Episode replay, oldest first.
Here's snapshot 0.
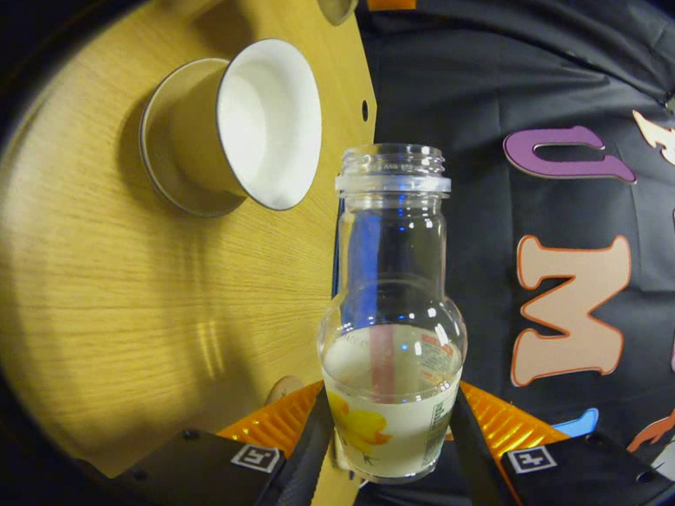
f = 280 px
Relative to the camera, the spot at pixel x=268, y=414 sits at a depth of ninety-three millimetres.
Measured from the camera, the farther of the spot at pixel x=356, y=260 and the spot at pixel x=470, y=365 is the spot at pixel x=470, y=365.
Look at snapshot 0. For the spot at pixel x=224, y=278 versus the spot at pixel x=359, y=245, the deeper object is the spot at pixel x=224, y=278.
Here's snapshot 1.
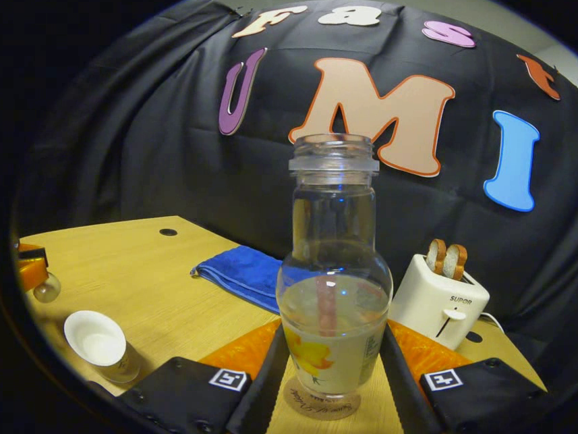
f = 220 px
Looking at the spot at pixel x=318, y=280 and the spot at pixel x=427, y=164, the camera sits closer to the spot at pixel x=318, y=280.
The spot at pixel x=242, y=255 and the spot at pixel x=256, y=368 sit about three hundred eighty-nine millimetres from each other.
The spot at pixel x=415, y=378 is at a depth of fifty-two millimetres.
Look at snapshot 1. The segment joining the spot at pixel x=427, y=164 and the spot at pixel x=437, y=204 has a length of ninety-one millimetres.
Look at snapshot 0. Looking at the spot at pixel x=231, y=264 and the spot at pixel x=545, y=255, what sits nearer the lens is the spot at pixel x=231, y=264.
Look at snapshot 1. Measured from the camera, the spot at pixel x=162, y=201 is six hundred eighty millimetres away.
